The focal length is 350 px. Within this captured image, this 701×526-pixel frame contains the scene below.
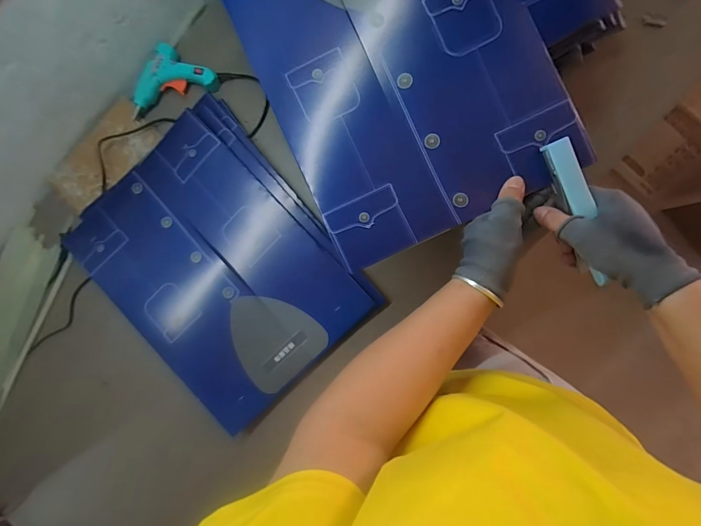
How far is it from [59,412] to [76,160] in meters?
0.49

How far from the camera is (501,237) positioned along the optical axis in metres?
0.34

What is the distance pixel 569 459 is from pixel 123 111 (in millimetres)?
687

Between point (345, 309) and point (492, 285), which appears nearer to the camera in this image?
point (492, 285)

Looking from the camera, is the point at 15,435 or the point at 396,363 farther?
the point at 15,435

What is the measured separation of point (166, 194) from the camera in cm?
51.2

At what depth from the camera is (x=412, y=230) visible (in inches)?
14.50

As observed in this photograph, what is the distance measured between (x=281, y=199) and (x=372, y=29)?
0.24m

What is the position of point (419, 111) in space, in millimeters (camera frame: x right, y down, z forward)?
(74, -162, 374)

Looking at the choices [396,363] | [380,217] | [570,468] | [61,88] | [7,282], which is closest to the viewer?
[570,468]

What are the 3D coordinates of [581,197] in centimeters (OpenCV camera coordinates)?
(22.7, -6.4, 34.4)

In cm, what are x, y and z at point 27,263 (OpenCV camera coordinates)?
(-54.3, 0.1, 57.9)

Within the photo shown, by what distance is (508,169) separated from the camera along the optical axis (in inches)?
14.67

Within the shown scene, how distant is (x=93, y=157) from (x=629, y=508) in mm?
714

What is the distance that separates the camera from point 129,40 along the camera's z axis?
0.49 meters

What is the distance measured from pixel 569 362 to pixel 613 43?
915 millimetres

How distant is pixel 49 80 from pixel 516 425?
2.212 feet

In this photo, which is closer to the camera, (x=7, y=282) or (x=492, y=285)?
(x=492, y=285)

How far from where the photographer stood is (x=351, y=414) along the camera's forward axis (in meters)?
0.30

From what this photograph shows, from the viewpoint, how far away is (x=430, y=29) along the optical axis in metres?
0.37

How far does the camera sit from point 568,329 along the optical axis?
1.07m

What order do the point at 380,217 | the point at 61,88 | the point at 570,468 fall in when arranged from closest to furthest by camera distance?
1. the point at 570,468
2. the point at 380,217
3. the point at 61,88

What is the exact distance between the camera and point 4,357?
0.59 m
